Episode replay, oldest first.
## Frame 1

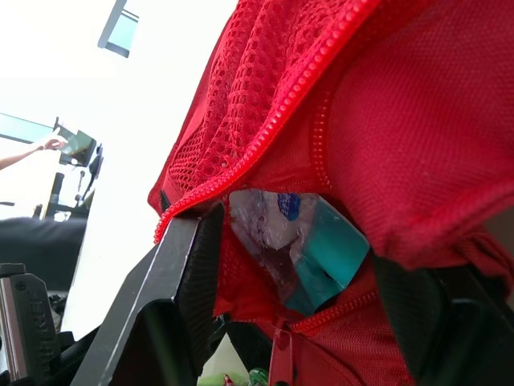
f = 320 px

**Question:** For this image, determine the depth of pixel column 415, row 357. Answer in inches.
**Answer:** Roughly 2.8 inches.

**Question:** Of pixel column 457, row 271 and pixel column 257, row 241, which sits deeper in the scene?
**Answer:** Pixel column 257, row 241, it's more distant.

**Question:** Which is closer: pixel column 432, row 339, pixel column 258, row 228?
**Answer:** Pixel column 432, row 339 is in front.

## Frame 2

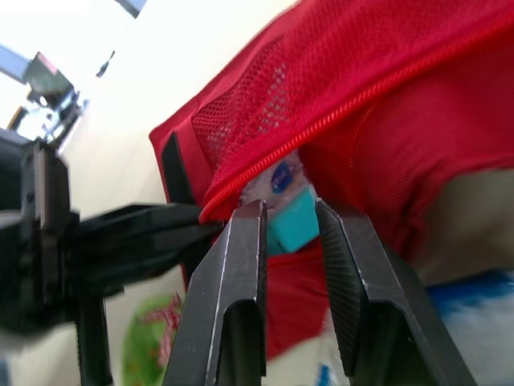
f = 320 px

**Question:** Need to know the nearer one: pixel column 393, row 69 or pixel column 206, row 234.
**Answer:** Pixel column 393, row 69 is nearer.

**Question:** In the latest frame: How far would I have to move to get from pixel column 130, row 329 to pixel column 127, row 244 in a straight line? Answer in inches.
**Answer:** It's about 3.7 inches.

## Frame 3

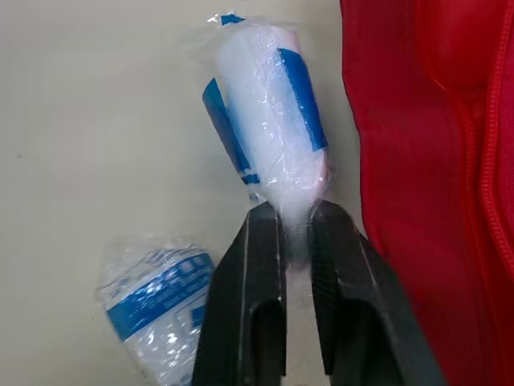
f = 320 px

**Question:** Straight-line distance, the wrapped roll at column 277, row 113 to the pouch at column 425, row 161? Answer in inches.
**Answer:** I get 2.1 inches.

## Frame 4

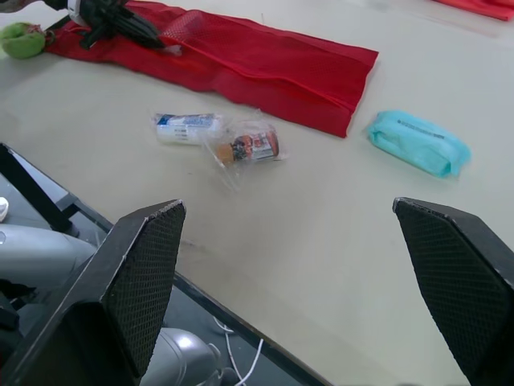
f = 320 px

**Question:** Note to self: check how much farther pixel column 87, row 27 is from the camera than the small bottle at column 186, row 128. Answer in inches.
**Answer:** 3.8 inches.

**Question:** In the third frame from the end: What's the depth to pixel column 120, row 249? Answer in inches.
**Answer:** The camera is 5.6 inches from pixel column 120, row 249.

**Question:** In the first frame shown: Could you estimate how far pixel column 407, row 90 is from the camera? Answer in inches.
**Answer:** It's 2.4 inches away.

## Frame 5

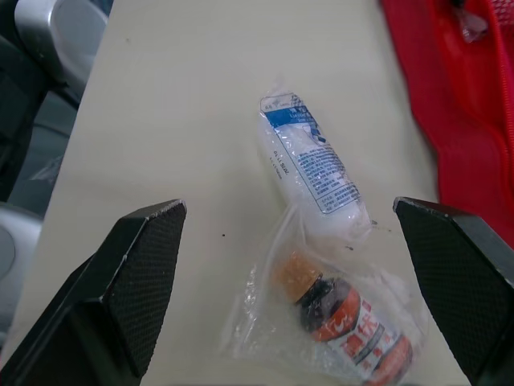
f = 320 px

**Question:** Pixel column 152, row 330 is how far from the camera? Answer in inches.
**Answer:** It's roughly 2.9 inches from the lens.

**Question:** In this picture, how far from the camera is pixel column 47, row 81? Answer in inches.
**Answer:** Estimated at 13.1 inches.

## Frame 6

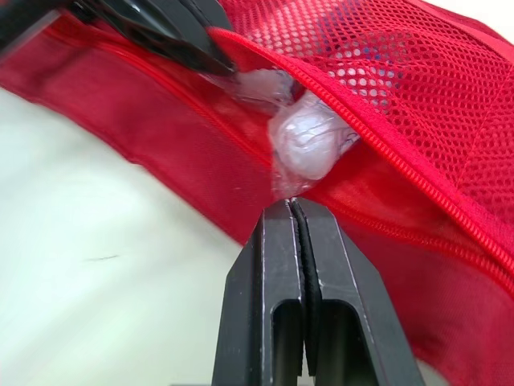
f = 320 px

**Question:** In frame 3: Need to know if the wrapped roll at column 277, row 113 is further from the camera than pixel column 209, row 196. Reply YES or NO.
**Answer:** NO

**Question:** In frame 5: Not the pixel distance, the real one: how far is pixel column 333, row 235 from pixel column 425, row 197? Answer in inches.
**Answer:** 2.3 inches or so.

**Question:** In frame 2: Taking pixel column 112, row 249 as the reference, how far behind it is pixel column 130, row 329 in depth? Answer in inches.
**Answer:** Around 2.5 inches, I think.

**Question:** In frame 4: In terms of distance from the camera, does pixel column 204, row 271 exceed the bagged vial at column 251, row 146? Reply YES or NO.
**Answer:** NO

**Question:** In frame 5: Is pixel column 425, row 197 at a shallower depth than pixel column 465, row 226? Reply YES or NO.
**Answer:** NO

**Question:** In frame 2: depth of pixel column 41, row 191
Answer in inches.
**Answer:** Its depth is about 5.3 inches.

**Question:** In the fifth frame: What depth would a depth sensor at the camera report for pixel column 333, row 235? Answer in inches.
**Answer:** 5.8 inches.

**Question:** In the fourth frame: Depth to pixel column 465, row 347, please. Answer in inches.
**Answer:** Somewhere near 2.7 inches.

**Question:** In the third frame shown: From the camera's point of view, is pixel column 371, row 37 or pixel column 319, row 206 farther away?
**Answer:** I think pixel column 371, row 37.

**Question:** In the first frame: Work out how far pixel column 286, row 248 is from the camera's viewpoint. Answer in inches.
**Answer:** I'd say 5.4 inches.

